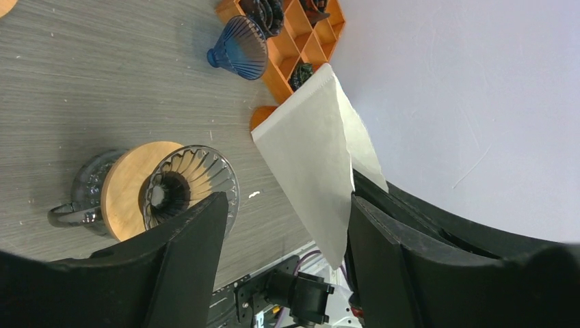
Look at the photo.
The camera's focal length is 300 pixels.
camera to the point at column 98, row 126 distance pls
I need it in centimeters.
Answer: about 35.6 cm
Any filter in view? (yes/no)
Answer: yes
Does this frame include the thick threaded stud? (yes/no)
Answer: no
